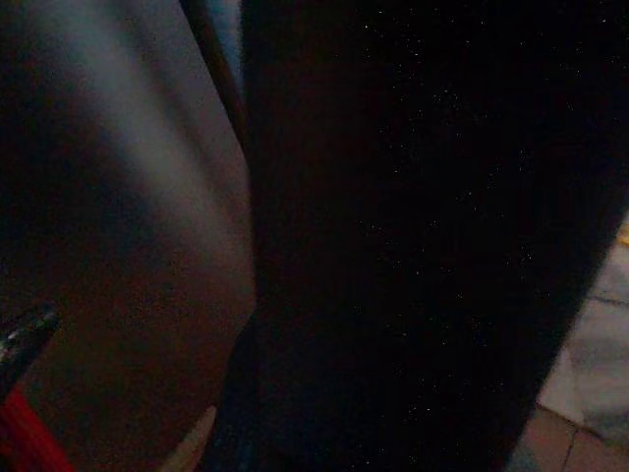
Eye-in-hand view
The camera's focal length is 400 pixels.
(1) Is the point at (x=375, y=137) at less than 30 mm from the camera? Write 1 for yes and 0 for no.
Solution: 0
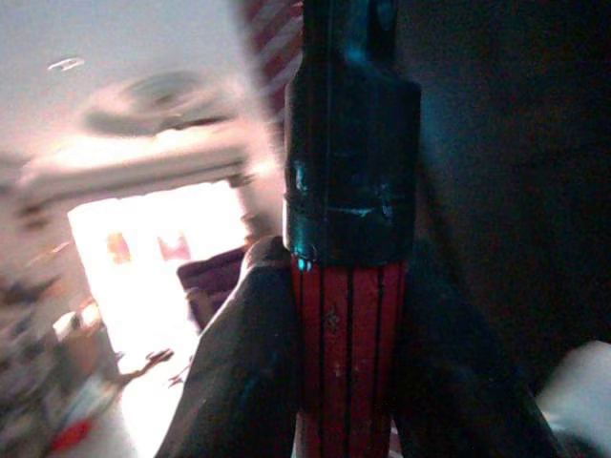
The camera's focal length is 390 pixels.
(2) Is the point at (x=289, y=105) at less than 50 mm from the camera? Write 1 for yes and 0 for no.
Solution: 0
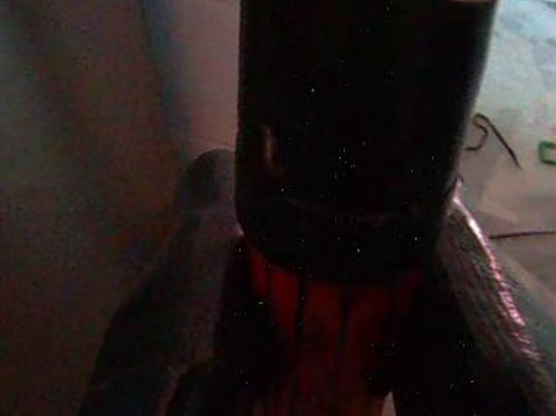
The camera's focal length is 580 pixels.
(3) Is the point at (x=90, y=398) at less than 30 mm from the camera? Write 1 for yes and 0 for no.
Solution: 0
